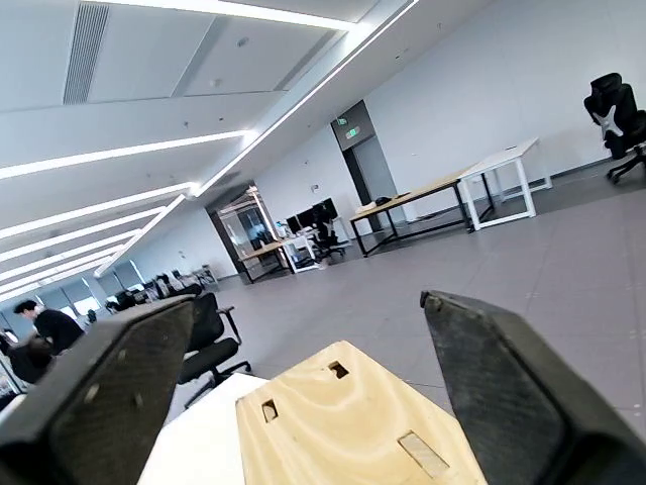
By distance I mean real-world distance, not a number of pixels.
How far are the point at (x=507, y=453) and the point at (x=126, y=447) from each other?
Roughly 7.9 centimetres
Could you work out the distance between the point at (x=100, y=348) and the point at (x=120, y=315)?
Roughly 1.1 centimetres
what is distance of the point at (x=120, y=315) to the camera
Roughly 7.1 centimetres
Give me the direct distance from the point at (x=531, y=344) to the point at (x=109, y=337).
Roughly 8.5 centimetres
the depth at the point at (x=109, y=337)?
Roughly 6.3 centimetres
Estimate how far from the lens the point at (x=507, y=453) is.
Roughly 6.3 centimetres
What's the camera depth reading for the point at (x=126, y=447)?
Roughly 6.4 centimetres
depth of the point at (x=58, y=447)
Roughly 4.7 centimetres
